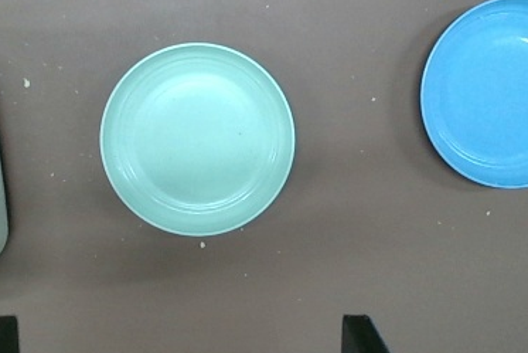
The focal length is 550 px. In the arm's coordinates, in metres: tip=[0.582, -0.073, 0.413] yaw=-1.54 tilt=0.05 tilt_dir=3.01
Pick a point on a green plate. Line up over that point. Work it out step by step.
Green plate: at (198, 124)
Going straight down, the gripper lands at: (210, 126)
Error right in the image ~ -0.012 m
Error up in the image ~ 0.003 m
Image right, in the arm's axes = (cos(yaw), sin(yaw)) = (cos(-1.54), sin(-1.54)) = (0.031, -1.000)
Image up, in the arm's axes = (-sin(yaw), cos(yaw)) = (1.000, 0.031)
Move = error right * image right + error up * image up = -0.012 * (0.031, -1.000) + 0.003 * (1.000, 0.031) = (0.003, 0.012) m
Target = tip + move = (0.582, -0.073) + (0.003, 0.012) = (0.585, -0.061) m
Length of the move = sqrt(0.003**2 + 0.012**2) = 0.012 m
Lined up to begin with (within 0.02 m)? 0.012 < 0.02, so yes
